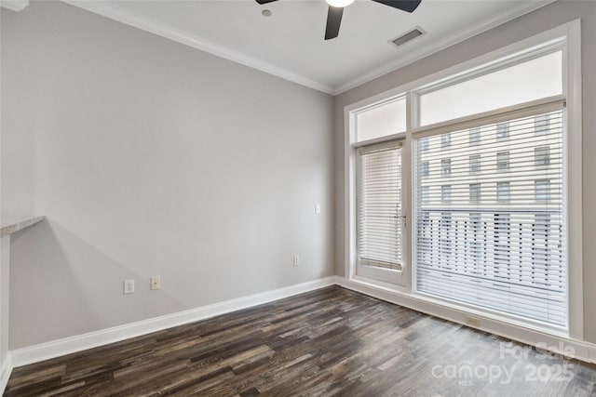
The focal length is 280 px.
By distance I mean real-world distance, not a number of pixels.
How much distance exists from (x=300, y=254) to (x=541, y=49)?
10.4 feet

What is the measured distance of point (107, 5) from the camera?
93.9 inches

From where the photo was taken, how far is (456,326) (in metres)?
2.68

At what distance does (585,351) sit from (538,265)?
66 centimetres

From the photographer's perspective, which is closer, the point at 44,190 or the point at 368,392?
the point at 368,392

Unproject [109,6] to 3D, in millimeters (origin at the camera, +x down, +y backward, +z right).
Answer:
(-1642, -2395, -1606)

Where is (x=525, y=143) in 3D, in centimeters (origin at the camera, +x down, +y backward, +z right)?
(-49, -249, 202)

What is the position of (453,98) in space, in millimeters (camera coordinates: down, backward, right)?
(-1070, -2992, 1660)

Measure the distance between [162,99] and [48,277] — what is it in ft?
5.77

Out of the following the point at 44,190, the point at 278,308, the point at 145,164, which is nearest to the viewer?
the point at 44,190

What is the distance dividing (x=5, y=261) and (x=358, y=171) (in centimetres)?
364

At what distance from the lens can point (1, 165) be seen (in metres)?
2.03

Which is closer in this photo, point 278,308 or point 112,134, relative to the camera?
point 112,134

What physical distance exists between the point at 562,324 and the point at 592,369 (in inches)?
14.4

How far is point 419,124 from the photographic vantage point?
3.26m

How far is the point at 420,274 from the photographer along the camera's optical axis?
324 centimetres

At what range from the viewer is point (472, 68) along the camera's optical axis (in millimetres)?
2758

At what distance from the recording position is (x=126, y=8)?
2441 mm

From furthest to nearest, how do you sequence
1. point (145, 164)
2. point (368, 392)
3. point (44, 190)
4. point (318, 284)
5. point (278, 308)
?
point (318, 284), point (278, 308), point (145, 164), point (44, 190), point (368, 392)

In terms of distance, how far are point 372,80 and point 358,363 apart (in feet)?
10.7

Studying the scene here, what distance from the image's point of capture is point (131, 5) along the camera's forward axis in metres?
2.40

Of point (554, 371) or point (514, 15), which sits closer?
point (554, 371)

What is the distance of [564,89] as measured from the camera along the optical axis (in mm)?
2262
